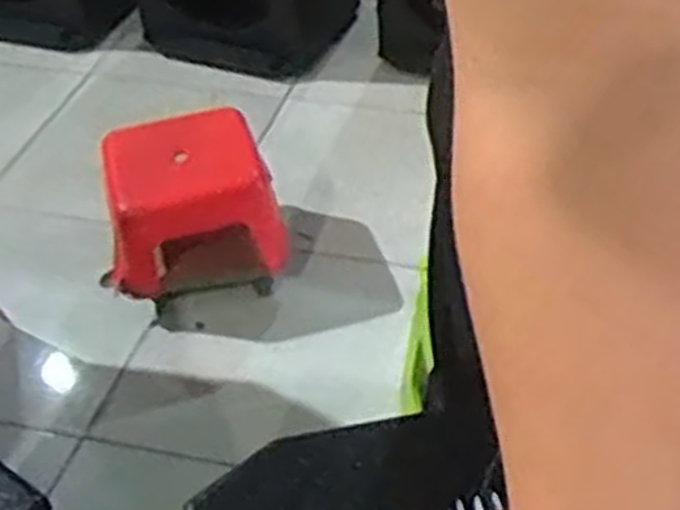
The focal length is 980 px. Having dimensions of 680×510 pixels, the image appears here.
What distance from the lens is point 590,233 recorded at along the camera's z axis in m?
0.255

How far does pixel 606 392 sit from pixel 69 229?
1.396m

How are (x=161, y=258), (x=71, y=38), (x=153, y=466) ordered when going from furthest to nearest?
(x=71, y=38) > (x=161, y=258) > (x=153, y=466)

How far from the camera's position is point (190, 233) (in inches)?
53.60

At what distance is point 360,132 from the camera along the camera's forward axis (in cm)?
169.7

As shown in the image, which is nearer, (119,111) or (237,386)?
(237,386)

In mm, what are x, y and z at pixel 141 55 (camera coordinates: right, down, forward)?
(-383, -389, 1955)

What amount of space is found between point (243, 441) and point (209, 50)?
955mm

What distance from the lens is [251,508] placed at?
504 mm

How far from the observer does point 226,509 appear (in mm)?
502

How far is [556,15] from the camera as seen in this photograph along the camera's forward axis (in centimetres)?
23.4

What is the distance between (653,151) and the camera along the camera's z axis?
0.827ft

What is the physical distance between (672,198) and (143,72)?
174.6cm

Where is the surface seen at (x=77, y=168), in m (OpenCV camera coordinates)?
(-0.439, -0.147, 1.702)

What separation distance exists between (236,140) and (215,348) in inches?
11.73

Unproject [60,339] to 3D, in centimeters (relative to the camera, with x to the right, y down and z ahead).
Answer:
(-37.3, 11.3, 136.3)

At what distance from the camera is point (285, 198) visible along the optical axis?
1.595 m

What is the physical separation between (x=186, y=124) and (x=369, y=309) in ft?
1.229

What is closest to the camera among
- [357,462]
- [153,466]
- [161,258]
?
[357,462]

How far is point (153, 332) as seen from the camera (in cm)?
138.3

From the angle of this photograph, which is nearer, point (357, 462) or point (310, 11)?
point (357, 462)

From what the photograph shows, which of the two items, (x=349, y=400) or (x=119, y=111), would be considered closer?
(x=349, y=400)

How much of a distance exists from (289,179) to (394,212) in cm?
20.6
